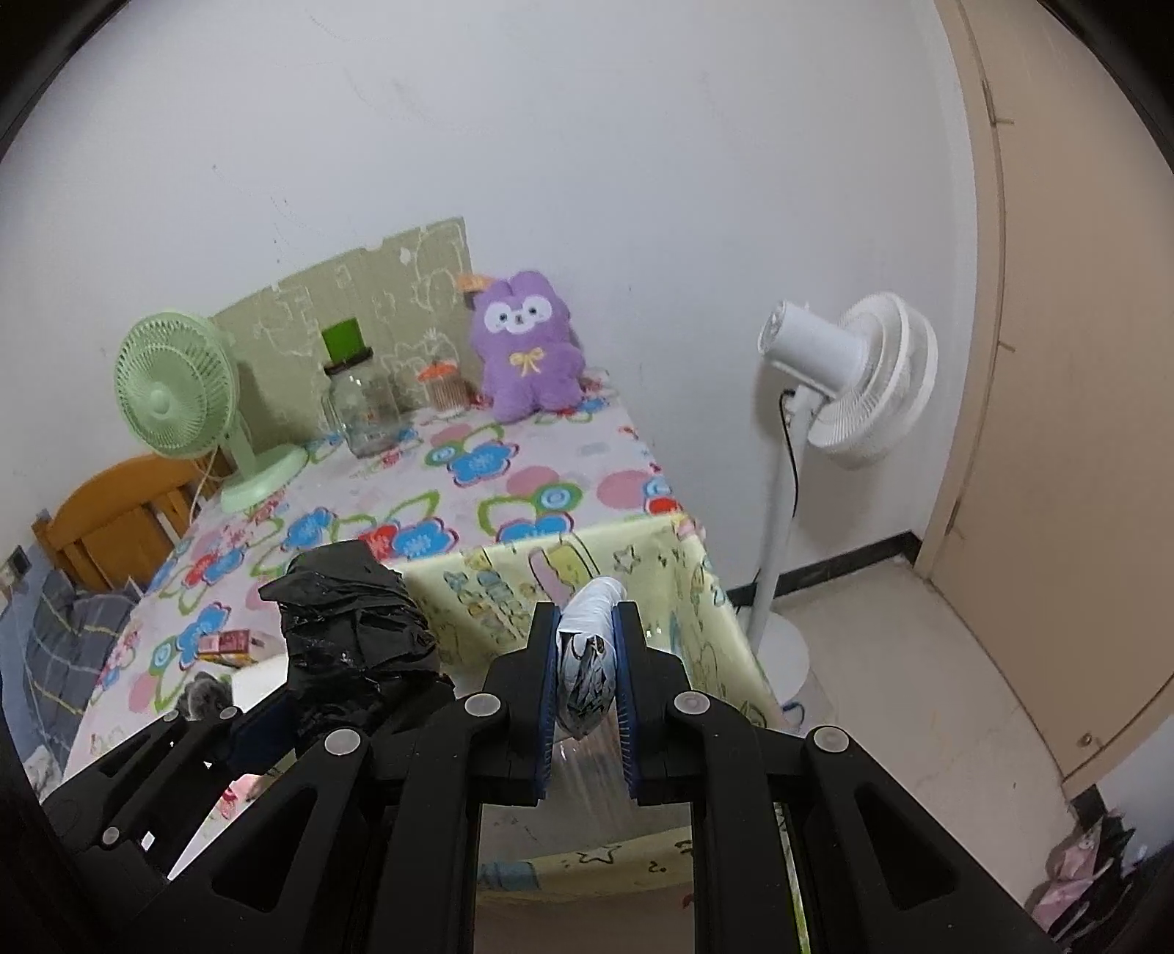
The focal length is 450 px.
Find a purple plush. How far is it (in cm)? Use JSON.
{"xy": [519, 336], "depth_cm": 54.9}
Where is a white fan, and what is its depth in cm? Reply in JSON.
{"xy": [866, 372], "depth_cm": 53.3}
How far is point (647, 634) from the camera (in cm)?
25.6
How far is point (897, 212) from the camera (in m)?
0.579
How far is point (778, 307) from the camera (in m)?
0.582
